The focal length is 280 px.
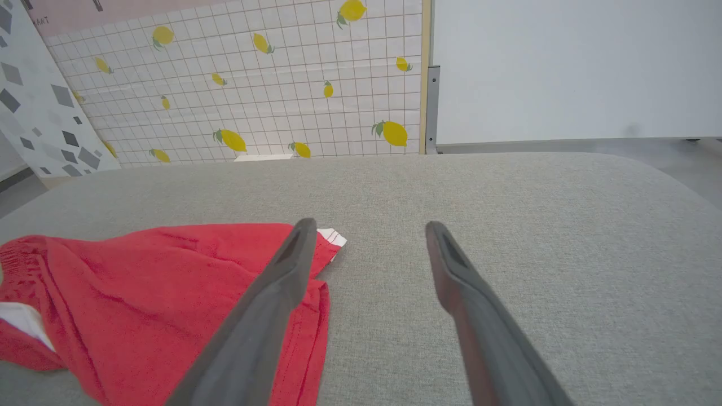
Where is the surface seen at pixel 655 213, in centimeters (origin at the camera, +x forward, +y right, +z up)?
(28.6, 31.0, -1.3)

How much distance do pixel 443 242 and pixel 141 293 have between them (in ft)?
0.799

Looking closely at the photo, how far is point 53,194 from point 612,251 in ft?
2.695

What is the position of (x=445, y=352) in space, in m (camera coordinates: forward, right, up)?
(0.191, 0.058, -0.104)

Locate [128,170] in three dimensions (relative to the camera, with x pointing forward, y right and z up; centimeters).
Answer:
(51.8, -44.1, 5.9)

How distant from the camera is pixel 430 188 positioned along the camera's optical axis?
350 mm

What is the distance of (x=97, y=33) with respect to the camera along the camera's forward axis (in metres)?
0.846

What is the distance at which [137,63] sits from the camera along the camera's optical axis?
89.1 cm

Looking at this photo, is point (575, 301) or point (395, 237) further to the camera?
point (395, 237)

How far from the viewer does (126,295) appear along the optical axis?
21.5 cm

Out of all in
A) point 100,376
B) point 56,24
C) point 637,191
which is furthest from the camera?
point 56,24

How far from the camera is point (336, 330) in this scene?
0.211 meters

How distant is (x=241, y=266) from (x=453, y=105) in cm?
94.7

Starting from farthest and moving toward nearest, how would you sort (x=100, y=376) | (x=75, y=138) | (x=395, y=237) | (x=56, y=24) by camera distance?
1. (x=75, y=138)
2. (x=56, y=24)
3. (x=395, y=237)
4. (x=100, y=376)

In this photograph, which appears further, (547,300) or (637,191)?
(637,191)

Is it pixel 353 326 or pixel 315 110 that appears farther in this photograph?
pixel 315 110

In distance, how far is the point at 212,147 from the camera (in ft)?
3.466

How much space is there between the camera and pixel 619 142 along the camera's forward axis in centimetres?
98.7

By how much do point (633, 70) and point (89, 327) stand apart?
1.346 m

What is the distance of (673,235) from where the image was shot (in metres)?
0.259

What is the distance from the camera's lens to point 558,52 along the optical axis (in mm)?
847

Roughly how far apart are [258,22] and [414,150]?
60.4 cm

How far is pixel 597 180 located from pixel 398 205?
252 mm
